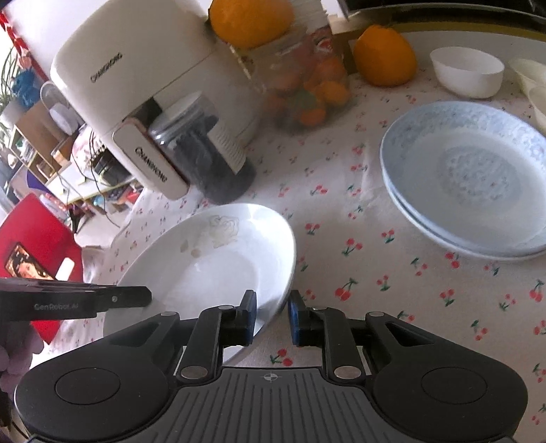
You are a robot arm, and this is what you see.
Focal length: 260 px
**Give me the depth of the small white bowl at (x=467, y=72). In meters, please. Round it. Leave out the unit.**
0.20

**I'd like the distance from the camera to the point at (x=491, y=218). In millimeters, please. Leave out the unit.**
147

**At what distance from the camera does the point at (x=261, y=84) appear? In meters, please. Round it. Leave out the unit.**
0.28

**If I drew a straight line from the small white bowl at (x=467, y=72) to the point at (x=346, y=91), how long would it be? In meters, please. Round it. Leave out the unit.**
0.16

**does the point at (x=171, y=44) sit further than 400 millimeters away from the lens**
no

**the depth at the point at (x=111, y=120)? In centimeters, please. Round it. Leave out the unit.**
27

